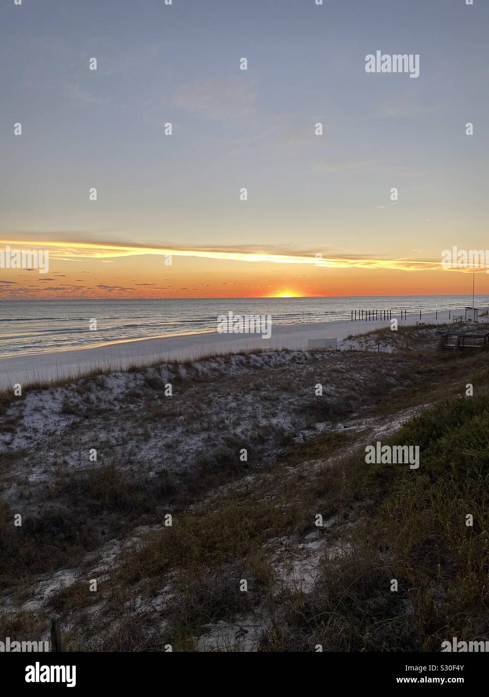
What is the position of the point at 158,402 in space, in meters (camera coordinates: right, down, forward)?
(-3.91, 2.47, 16.58)

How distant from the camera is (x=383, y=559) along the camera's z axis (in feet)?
14.0

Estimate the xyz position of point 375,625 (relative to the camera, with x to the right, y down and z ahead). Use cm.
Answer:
(128, 271, 358)

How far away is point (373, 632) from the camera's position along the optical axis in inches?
137

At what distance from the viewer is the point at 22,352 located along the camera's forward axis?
35906 mm

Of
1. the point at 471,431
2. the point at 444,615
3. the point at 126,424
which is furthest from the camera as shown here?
the point at 126,424

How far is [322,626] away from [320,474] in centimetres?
517

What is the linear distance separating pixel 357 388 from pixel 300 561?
46.6 ft

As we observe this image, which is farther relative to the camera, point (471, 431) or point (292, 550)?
point (471, 431)

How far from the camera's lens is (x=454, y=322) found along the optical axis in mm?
52062

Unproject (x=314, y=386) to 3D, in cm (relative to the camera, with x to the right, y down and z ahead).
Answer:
(343, 187, 1786)

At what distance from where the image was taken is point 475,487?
520 cm

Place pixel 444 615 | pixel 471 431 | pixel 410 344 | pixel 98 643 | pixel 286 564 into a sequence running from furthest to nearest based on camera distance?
pixel 410 344 > pixel 471 431 > pixel 286 564 > pixel 98 643 > pixel 444 615

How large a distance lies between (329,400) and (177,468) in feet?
26.9

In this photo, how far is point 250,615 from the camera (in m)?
4.21

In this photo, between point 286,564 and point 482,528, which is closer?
point 482,528

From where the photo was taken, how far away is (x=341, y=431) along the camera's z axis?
12938 mm

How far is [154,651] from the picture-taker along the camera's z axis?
387 centimetres

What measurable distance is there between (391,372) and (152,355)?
18741 mm

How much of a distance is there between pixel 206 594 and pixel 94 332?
5498 cm

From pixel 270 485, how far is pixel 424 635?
6.08 metres

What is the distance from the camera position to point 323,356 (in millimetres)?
28797

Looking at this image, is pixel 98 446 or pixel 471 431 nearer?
pixel 471 431
